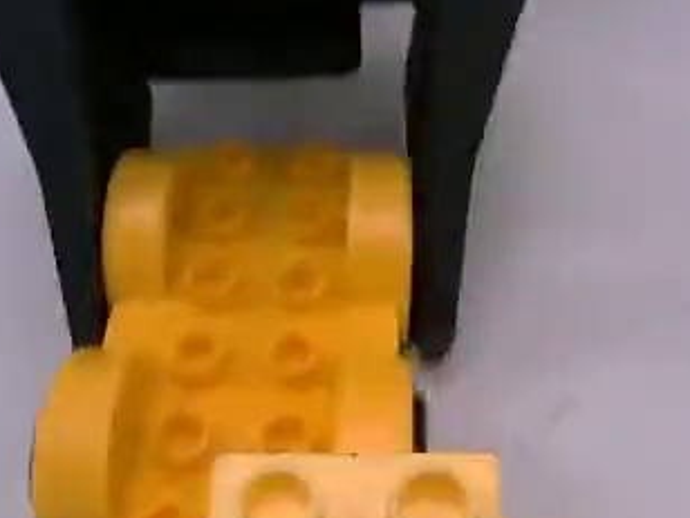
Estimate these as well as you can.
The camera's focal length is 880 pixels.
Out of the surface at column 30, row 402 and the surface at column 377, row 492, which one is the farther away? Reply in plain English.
The surface at column 30, row 402 sits farther back.
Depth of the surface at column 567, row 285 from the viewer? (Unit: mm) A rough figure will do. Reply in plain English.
About 187 millimetres from the camera.
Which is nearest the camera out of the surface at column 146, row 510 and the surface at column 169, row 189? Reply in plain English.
the surface at column 146, row 510
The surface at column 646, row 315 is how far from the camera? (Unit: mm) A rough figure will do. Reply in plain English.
About 182 millimetres.
